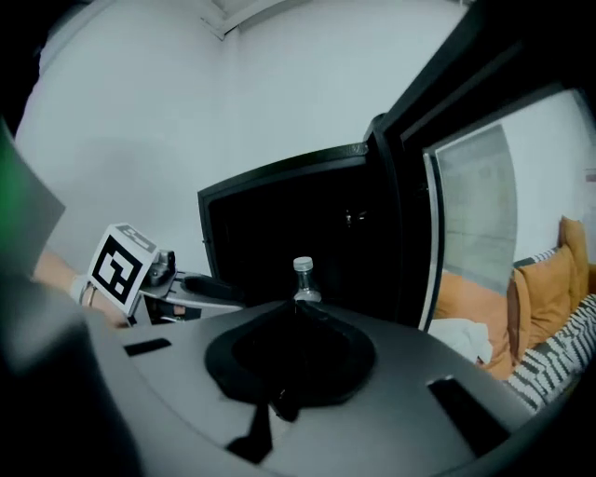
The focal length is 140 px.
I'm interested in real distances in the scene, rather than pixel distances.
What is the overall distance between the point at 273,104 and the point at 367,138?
64.6cm

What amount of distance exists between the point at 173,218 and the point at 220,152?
414 mm

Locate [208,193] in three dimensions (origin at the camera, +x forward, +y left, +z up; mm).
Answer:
(258, 189, 87)

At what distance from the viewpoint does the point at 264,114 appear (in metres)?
0.54

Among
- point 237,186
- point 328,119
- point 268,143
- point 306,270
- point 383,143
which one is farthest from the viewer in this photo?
point 268,143

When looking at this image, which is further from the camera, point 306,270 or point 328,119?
point 328,119

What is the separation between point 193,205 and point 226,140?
38.1 cm

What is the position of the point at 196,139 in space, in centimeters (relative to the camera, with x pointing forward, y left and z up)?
(53.3, 51.0, 48.1)

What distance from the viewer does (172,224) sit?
450 mm

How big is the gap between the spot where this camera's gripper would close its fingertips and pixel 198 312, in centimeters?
11.3

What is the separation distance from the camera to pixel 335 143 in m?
0.47

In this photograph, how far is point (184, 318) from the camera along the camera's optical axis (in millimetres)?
121

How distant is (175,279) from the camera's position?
0.16 meters

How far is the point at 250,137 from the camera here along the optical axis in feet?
1.90

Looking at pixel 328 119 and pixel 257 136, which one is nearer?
pixel 328 119

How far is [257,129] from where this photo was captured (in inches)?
22.13

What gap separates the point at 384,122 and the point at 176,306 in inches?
11.75

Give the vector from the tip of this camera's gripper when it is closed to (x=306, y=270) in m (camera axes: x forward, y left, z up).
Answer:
(0.171, -0.023, -0.018)

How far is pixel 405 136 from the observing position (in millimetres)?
93

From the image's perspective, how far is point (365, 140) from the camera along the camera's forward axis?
0.16 m

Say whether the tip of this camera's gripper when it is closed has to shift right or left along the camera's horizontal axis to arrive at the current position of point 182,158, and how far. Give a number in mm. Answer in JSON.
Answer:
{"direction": "left", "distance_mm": 514}

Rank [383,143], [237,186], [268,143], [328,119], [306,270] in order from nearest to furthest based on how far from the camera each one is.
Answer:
[383,143]
[237,186]
[306,270]
[328,119]
[268,143]

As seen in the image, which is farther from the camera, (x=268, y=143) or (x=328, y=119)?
(x=268, y=143)

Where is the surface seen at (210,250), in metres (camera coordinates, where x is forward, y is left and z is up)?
(0.273, 0.188, -0.032)

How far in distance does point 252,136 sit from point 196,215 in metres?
0.46

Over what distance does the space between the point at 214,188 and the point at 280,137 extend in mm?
447

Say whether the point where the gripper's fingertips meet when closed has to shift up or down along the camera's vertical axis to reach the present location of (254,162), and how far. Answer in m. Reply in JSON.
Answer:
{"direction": "up", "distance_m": 0.386}
